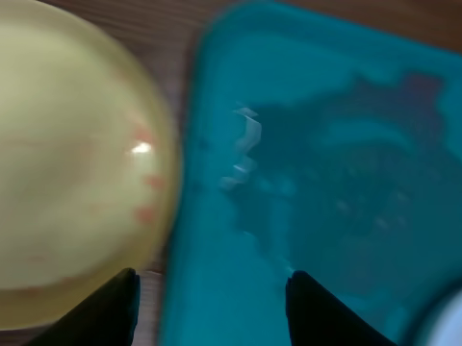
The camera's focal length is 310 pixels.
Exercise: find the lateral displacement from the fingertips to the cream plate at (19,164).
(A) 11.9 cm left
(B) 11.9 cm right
A
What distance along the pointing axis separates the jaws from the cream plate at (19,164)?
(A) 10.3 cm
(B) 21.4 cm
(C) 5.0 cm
A
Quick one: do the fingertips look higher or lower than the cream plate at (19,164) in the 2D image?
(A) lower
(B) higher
A
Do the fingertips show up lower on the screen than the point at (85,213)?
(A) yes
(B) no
A
